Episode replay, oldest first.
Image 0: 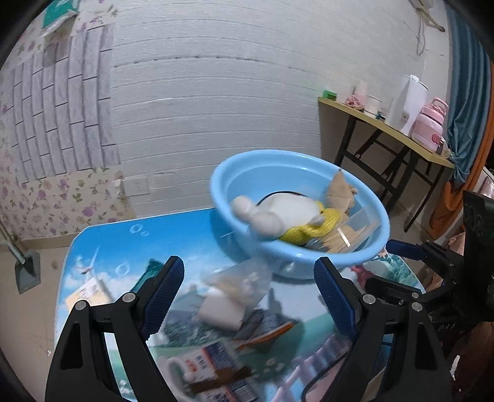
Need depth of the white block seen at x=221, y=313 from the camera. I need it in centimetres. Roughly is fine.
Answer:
17 cm, roughly.
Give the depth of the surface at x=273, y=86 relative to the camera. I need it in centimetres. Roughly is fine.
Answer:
The surface at x=273, y=86 sits about 66 cm away.
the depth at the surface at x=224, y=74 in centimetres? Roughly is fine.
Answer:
That's 58 cm.
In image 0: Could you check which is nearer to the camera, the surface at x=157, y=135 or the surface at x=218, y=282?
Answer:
The surface at x=218, y=282, by the look of it.
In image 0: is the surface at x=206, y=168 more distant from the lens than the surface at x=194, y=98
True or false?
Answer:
True
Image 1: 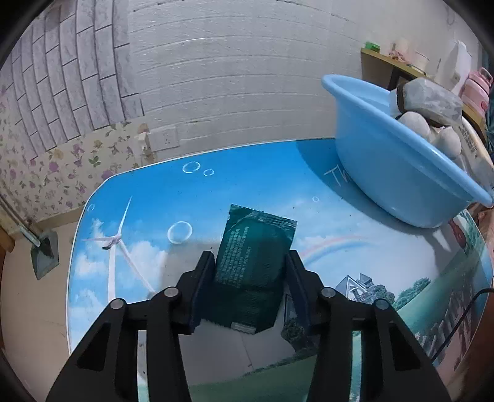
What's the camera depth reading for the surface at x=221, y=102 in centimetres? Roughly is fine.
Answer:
Somewhere near 62 cm.
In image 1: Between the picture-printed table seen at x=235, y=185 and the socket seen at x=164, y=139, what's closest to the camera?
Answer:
The picture-printed table, it seems.
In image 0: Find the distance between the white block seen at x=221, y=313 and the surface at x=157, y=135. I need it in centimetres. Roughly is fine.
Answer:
Best guess: 69 cm.
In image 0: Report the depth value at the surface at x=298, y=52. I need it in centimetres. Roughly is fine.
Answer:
The camera is 58 cm from the surface at x=298, y=52.
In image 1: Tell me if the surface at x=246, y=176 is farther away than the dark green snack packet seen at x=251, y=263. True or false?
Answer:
True
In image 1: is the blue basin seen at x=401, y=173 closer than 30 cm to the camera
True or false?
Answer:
True
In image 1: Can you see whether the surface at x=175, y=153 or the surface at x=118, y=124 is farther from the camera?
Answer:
The surface at x=175, y=153 lies farther out.
